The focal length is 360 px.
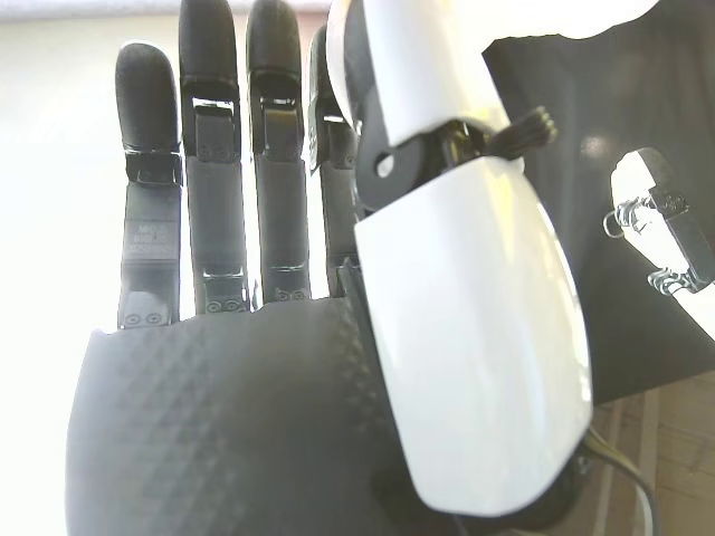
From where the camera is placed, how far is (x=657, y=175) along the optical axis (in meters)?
0.235

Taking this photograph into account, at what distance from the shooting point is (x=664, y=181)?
23.4 cm

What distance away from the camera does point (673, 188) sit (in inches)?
9.17
